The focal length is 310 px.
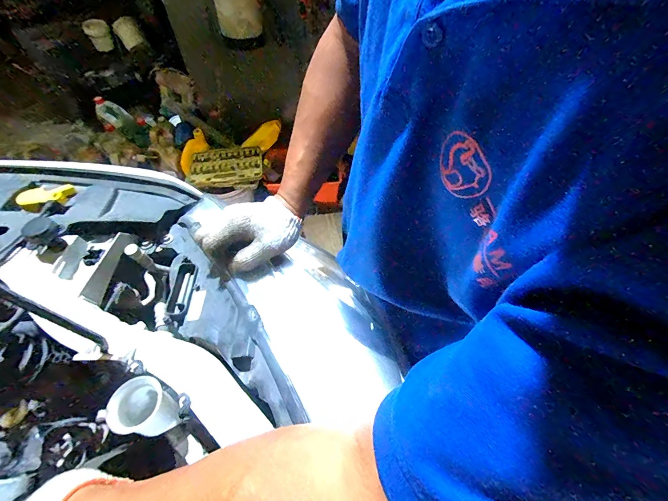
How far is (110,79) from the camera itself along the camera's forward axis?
1771mm

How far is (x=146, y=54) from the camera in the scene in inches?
71.18

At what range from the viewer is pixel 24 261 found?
1.344 feet

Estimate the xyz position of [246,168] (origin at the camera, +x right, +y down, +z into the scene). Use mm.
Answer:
(-399, -373, 1412)

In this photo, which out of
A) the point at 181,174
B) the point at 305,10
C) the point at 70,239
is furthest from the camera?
the point at 181,174

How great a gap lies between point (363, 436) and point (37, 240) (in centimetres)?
50.1

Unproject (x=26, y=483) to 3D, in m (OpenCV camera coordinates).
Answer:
(-0.310, 0.235, 0.312)

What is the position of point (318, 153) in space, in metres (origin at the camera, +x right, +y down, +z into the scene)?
(-0.021, -0.127, 0.403)

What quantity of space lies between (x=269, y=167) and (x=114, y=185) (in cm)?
107.4

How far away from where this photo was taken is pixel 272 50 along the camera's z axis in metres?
1.60

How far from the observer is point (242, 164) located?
142.4cm

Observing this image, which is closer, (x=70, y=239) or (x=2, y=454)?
(x=2, y=454)

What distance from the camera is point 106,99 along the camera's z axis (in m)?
1.73

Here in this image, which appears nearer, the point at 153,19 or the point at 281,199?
the point at 281,199

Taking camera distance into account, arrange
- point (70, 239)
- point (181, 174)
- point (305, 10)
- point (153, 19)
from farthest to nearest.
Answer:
point (153, 19) → point (181, 174) → point (305, 10) → point (70, 239)

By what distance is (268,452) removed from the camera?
217 mm

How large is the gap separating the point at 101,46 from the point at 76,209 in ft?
5.72

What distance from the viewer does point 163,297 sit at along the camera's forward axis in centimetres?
47.7

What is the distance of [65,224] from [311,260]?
36.3 centimetres

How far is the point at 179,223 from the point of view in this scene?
52.2 cm

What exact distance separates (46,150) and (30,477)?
166.4 centimetres

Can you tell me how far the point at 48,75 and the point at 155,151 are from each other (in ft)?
2.03

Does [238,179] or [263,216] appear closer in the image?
[263,216]
